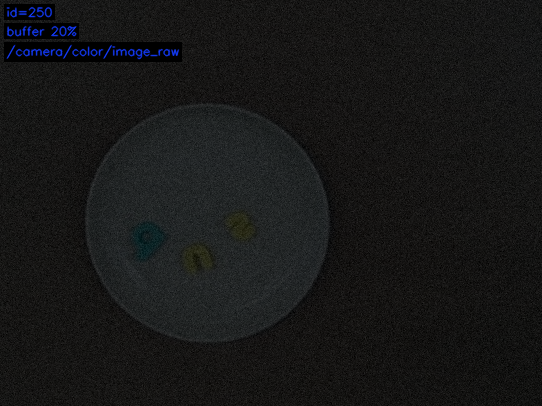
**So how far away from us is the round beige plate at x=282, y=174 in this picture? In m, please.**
about 0.554m

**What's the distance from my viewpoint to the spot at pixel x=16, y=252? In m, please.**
about 0.568m

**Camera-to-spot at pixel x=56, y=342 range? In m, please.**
about 0.582m

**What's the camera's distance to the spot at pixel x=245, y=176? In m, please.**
about 0.557m

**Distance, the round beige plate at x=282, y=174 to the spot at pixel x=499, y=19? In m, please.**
about 0.214m

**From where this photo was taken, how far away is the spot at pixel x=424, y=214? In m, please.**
about 0.571m

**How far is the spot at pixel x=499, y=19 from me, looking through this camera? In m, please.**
about 0.546m

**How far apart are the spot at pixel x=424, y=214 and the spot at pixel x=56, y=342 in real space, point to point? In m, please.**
about 0.336m

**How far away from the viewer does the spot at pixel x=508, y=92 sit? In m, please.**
about 0.556m

